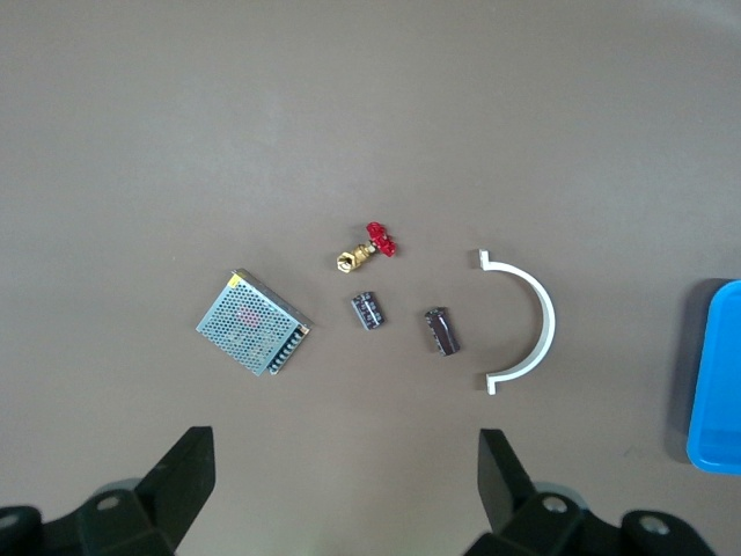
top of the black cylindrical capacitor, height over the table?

25 mm

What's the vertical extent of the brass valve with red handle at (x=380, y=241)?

46 mm

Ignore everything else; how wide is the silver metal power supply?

128 mm

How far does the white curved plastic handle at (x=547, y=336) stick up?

26 mm

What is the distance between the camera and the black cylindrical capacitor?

604 mm

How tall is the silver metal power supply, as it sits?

38 mm

